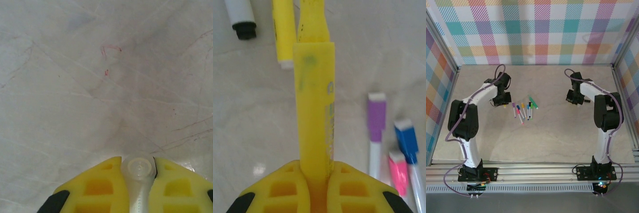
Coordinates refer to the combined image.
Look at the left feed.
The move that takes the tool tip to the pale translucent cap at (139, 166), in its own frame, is 0.1cm to the right, 1.1cm up and 0.9cm back.
